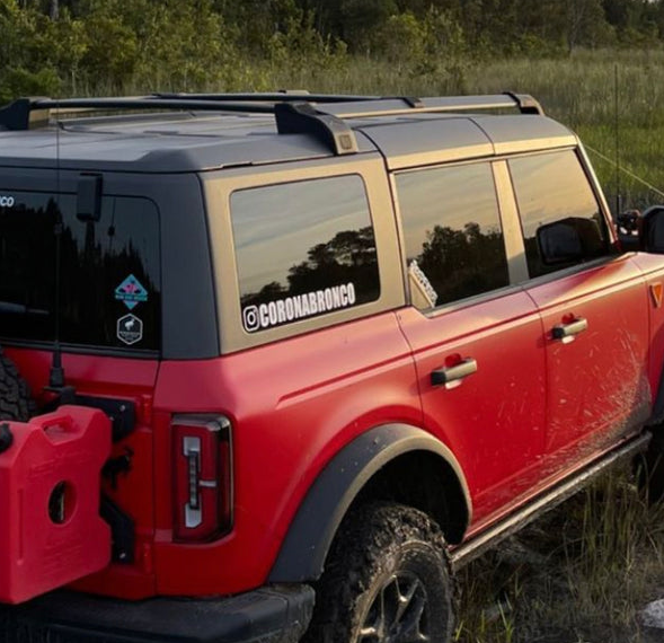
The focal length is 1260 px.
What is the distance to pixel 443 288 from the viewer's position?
3.88 metres

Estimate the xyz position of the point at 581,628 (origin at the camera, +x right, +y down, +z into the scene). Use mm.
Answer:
(884, 1089, 4473)

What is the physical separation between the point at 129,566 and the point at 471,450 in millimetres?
1252

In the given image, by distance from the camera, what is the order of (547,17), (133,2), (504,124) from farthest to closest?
(547,17), (133,2), (504,124)

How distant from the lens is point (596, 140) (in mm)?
19343

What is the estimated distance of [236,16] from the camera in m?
37.5

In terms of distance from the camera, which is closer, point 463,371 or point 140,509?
point 140,509

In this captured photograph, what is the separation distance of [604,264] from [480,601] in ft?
4.44

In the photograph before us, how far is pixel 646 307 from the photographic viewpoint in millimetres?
5025

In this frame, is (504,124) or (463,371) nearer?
(463,371)

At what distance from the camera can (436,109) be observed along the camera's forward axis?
4215mm

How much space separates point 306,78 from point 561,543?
18.9 metres

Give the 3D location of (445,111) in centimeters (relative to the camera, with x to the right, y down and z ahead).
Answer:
(39, -72, 427)

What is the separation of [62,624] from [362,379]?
963mm

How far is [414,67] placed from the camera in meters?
26.6

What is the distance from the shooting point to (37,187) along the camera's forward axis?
3.18 metres

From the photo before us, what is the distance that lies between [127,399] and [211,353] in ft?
0.73

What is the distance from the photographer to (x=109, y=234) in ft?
10.1

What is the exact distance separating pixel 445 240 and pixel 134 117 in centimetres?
117

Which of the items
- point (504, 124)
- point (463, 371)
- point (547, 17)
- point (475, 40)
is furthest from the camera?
point (547, 17)

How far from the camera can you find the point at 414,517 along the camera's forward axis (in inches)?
137

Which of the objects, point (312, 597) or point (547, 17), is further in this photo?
point (547, 17)

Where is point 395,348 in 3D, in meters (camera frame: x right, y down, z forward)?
(0.18, 0.07, 3.52)
